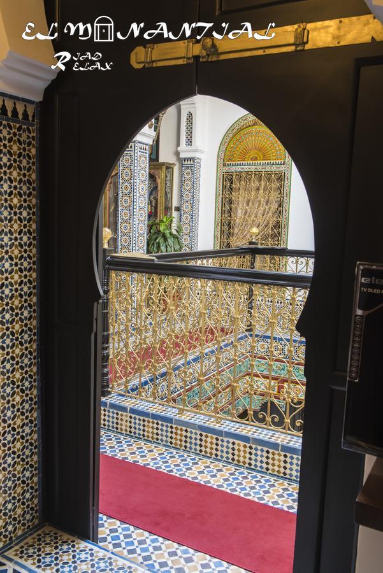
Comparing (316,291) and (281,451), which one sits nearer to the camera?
(316,291)

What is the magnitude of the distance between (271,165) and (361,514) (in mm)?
8669

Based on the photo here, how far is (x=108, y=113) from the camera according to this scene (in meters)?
2.22

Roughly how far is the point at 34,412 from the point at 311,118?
187 centimetres

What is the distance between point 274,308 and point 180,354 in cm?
204

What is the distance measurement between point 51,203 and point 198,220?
25.0ft

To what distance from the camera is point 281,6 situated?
1.82 metres

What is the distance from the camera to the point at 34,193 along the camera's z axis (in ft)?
7.94

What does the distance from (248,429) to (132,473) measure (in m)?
0.84

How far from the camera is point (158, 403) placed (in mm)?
4020

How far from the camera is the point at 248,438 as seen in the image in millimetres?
3438

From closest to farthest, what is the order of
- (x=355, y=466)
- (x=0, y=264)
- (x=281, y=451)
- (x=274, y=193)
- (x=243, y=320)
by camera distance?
(x=355, y=466) < (x=0, y=264) < (x=281, y=451) < (x=243, y=320) < (x=274, y=193)

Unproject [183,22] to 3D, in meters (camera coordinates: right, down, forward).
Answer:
(-0.03, -1.04, 2.01)

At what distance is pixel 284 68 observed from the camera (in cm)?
184

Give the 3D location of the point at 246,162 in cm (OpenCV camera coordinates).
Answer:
(102, -231, 948)

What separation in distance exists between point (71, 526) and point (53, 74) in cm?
217

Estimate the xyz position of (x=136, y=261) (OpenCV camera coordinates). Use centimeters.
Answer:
(-43, -19, 396)

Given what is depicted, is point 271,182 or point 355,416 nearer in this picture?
point 355,416

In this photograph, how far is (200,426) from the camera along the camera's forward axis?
11.9 feet

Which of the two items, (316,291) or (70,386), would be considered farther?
(70,386)

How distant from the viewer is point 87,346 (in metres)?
2.43

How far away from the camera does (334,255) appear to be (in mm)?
1814

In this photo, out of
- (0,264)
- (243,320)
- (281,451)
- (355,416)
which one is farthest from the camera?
(243,320)
